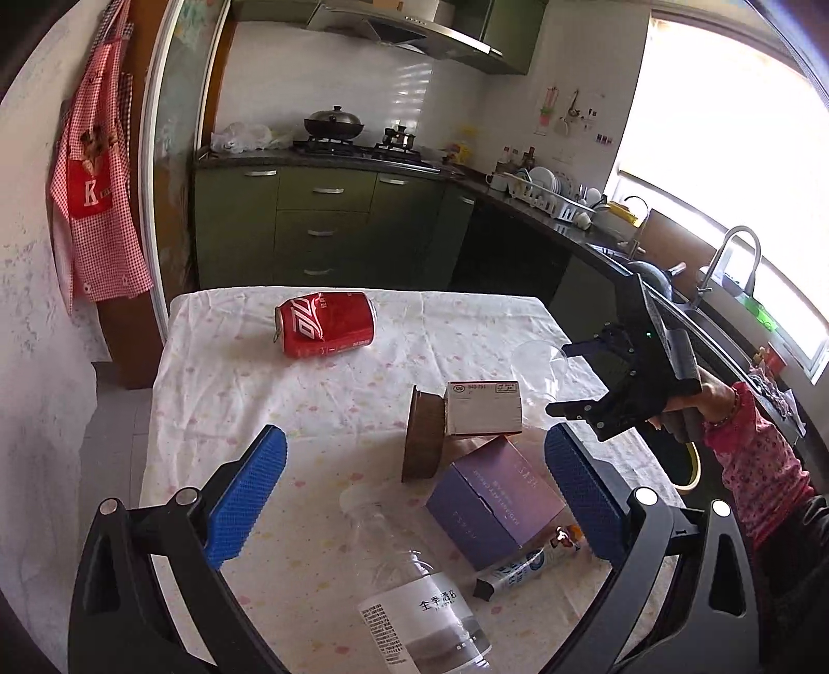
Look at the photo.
The camera is separated from the crushed red aluminium drink can near (320, 324) by thirty-five centimetres.
Along its longest axis, the crushed red aluminium drink can near (320, 324) measures eleven centimetres.
In camera coordinates, the small tube near (562, 546) has a depth of twenty-one centimetres.
